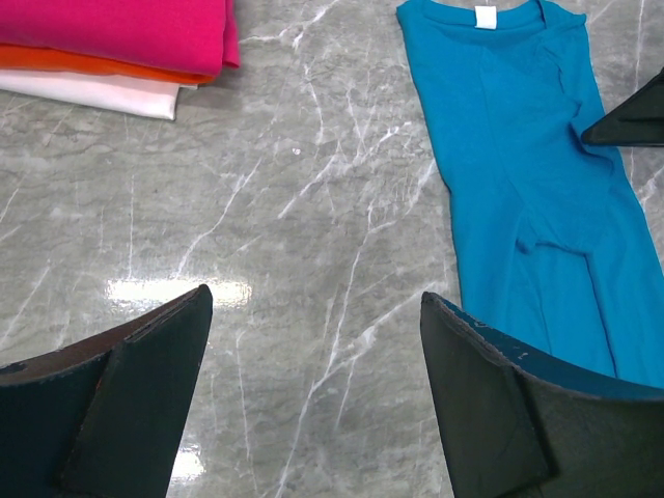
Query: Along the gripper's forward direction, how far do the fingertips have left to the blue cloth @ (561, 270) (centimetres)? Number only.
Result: 16.8
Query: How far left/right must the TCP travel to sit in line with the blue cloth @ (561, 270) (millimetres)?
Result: 239 right
